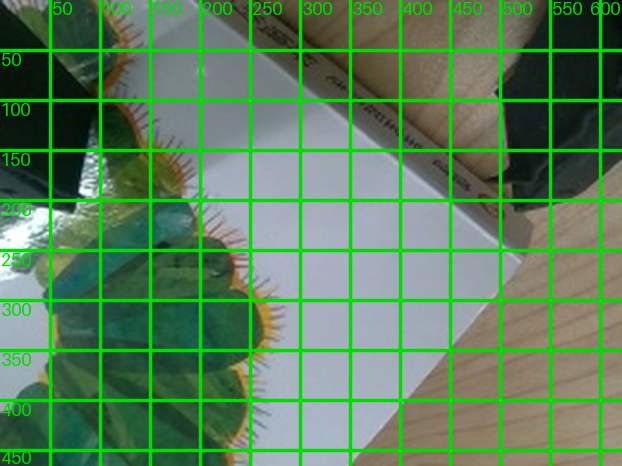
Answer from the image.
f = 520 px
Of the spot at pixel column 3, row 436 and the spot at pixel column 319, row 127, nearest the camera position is the spot at pixel column 319, row 127.
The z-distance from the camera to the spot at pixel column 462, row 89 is 101 millimeters.
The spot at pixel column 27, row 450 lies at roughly 129 millimeters from the camera.
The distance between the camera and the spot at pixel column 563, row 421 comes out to 132 millimeters.
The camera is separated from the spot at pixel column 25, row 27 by 78 millimeters.
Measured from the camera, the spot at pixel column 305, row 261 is 96 millimeters away.
